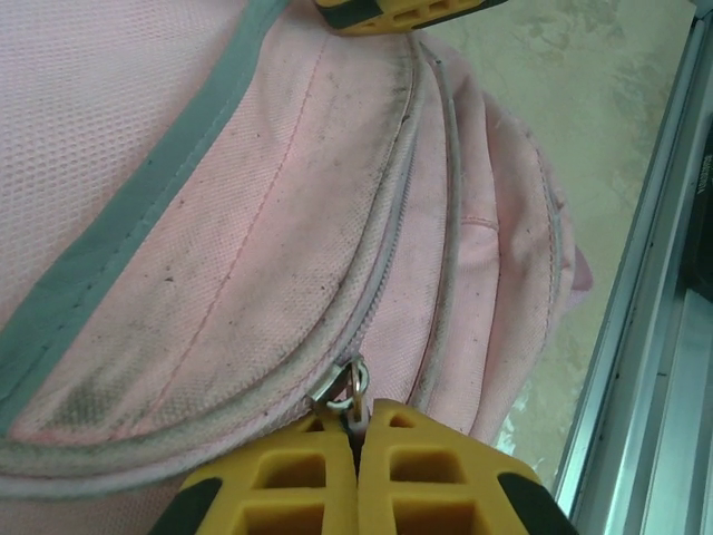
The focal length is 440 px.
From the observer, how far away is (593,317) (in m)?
0.243

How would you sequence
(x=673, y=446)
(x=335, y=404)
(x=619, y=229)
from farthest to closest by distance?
(x=619, y=229) > (x=673, y=446) > (x=335, y=404)

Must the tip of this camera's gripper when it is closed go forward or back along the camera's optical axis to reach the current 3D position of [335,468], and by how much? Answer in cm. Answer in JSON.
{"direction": "back", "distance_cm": 2.7}

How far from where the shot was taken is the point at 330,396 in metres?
0.098

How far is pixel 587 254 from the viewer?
26.2cm

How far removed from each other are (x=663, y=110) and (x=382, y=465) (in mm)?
405

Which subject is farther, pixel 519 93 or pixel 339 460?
pixel 519 93

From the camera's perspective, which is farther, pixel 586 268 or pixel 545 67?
pixel 545 67

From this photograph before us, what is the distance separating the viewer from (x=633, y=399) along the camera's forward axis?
0.229 m

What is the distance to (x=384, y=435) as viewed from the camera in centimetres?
7.5

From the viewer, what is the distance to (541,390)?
0.216 m

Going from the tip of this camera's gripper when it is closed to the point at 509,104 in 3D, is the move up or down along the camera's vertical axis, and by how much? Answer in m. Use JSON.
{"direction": "up", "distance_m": 0.148}

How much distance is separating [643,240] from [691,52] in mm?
250

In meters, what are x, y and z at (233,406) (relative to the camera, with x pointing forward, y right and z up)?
(0.085, -0.023, -0.027)

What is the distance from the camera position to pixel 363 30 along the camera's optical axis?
14.9 cm

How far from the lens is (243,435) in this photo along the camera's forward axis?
0.276 ft

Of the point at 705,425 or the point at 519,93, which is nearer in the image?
the point at 705,425

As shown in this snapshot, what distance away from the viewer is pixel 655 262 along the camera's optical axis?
0.274m

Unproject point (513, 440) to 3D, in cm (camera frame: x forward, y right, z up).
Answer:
(20.2, 7.5, -8.0)

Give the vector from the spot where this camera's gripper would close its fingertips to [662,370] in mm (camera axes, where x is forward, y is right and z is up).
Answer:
(148, 171, -23)

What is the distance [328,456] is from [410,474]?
1.5cm

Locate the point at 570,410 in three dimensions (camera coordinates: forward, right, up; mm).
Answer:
(216, 109, -71)

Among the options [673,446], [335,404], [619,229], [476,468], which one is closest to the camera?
[476,468]

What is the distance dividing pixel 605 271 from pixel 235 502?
0.263 m

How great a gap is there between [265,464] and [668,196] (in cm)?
34.2

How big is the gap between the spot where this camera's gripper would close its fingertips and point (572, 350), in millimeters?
179

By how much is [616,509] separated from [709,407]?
0.089 m
